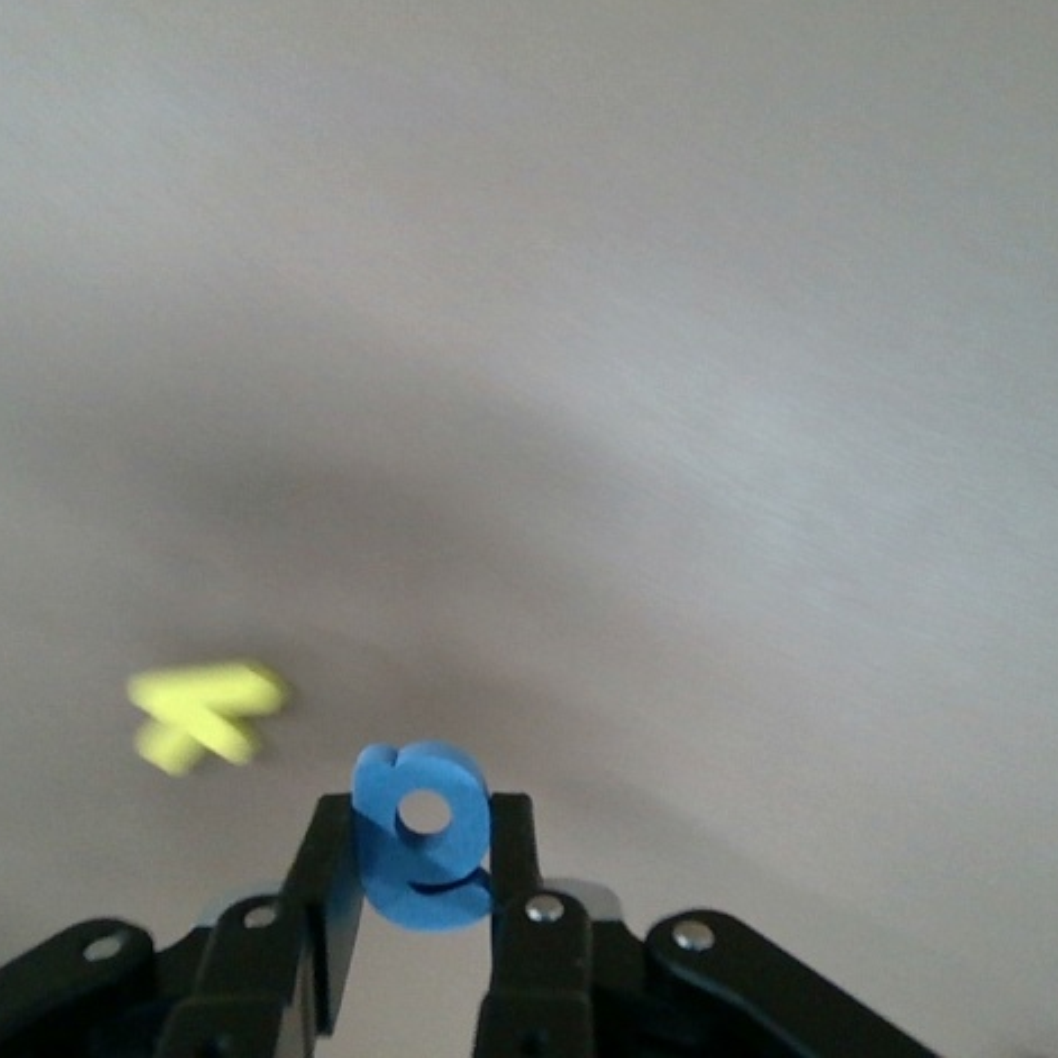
Input: I'd like to know the width of the blue letter @ 421,843. Answer in a sentence.
Output: It's about 2.3 cm across.
Input: What is the longest dimension of the blue letter @ 421,843? Tell me briefly.
Output: Around 3.2 cm, longest side.
